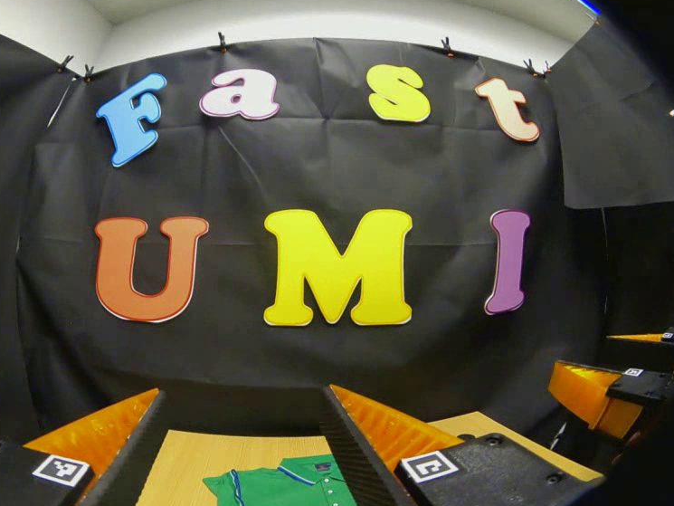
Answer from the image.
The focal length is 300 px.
what depth is the spot at x=392, y=401 at -> 25.1 in
what depth is the spot at x=241, y=384 at -> 22.0 in
what depth is the spot at x=252, y=371 at -> 22.3 in
what depth is the spot at x=146, y=247 at -> 21.3 in
